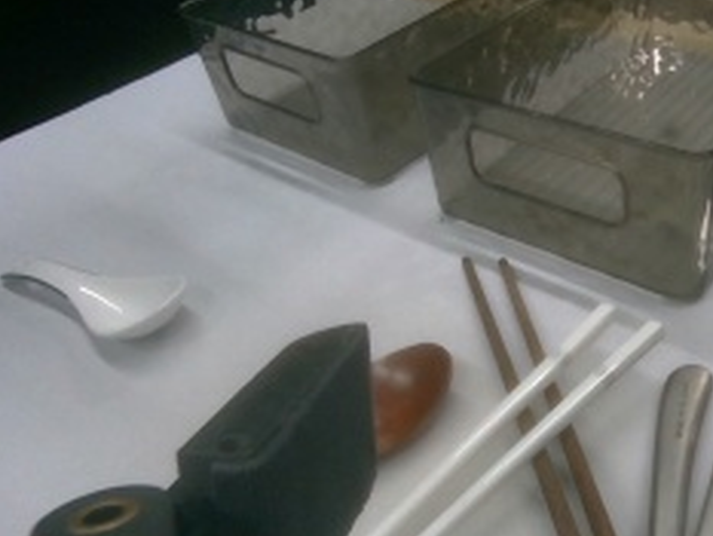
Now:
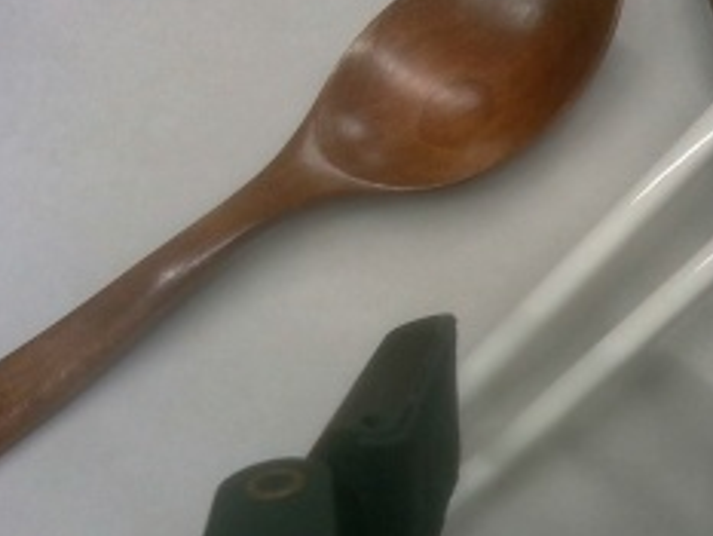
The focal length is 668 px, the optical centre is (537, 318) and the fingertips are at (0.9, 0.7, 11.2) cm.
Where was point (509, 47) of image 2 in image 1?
[397, 397]
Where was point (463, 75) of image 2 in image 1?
[373, 410]
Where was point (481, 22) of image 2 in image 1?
[384, 386]
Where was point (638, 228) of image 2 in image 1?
[454, 471]
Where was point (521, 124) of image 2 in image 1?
[401, 431]
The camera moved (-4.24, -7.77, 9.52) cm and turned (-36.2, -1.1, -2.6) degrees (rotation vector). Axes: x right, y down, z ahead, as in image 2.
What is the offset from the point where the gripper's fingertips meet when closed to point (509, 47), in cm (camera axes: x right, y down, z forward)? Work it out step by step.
In image 1: (397, 397)
Lens distortion: small
Without the rotation = (397, 397) rotated by (36.2, 1.1, 2.6) degrees = (399, -66)
Shift in y = -66 − 47 = -113 px
Pixels from centre = -66 − 318 = -384 px
Depth = (focal length × move down − pixels from centre × move ahead) ÷ shift = (668 × (-7.77) − (-384) × 9.52) ÷ (-113) = (-5190.36 − (-3655.68)) ÷ (-113) = -1534.68 ÷ (-113) = 13.6 cm
Right of the camera = (x − centre x) × depth ÷ focal length = (509 − 537) × 13.6 ÷ 668 = -0.6 cm
Down from the camera = (y − centre y) × depth ÷ focal length = (47 − 318) × 13.6 ÷ 668 = -5.5 cm
Offset = (right, down, depth) − fingertips = (-0.6, -5.5, 13.6) − (0.9, 0.7, 11.2) = (-1.5, -6.2, 2.4) cm
Is that point where the fingertips would close? no
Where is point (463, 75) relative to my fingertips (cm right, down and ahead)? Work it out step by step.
In image 1: (373, 410)
Lens distortion: small
Without the rotation = (373, 410) rotated by (36.2, 1.1, 2.6) degrees = (373, -51)
Shift in y = -51 − 75 = -126 px
Pixels from centre = -51 − 318 = -369 px
Depth = (focal length × move down − pixels from centre × move ahead) ÷ shift = (668 × (-7.77) − (-369) × 9.52) ÷ (-126) = (-5190.36 − (-3512.88)) ÷ (-126) = -1677.48 ÷ (-126) = 13.3 cm
Right of the camera = (x − centre x) × depth ÷ focal length = (463 − 537) × 13.3 ÷ 668 = -1.5 cm
Down from the camera = (y − centre y) × depth ÷ focal length = (75 − 318) × 13.3 ÷ 668 = -4.8 cm
Offset = (right, down, depth) − fingertips = (-1.5, -4.8, 13.3) − (0.9, 0.7, 11.2) = (-2.4, -5.5, 2.1) cm
Is that point where the fingertips would close? no
